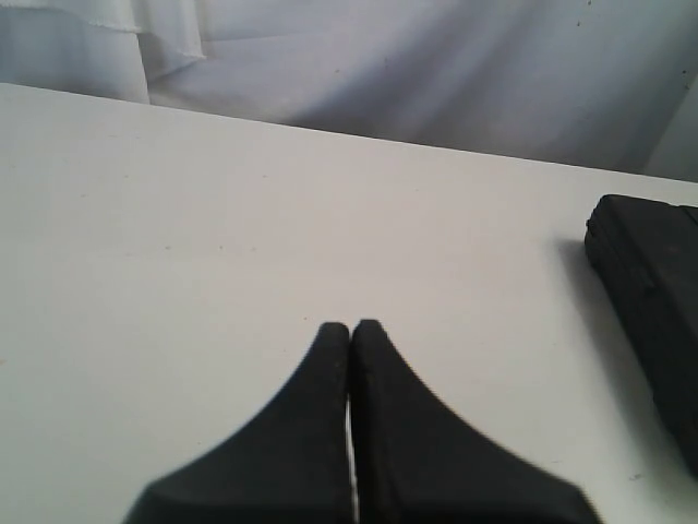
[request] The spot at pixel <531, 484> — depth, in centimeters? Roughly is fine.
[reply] That's 6 cm.
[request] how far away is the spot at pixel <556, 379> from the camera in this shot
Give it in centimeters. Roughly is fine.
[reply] Maybe 37 cm.
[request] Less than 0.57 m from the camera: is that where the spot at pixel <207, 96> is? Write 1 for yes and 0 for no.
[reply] 0
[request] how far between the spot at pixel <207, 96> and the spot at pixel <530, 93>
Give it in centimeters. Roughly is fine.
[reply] Straight line: 49 cm.
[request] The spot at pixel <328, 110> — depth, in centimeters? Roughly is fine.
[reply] Maybe 83 cm.
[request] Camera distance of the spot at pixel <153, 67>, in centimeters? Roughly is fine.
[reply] Looks like 81 cm.
